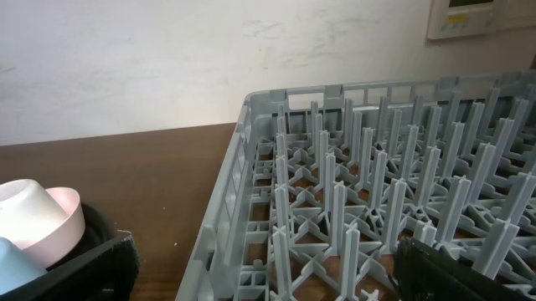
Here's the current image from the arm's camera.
The gripper should line up with the light blue cup at x=21, y=270. Does that mean moving down or up in the image?
A) down
B) up
A) down
To line up sideways with the light blue cup at x=21, y=270, should the gripper move to the left or to the right?
A) right
B) left
B) left
So, are my fingers currently left of the pinkish bowl at x=47, y=250?
A) Yes
B) No
B) No
Is 3 inches of forward travel enough to carry the fingertips beyond the point where they line up with the pinkish bowl at x=47, y=250?
A) No
B) Yes
A) No
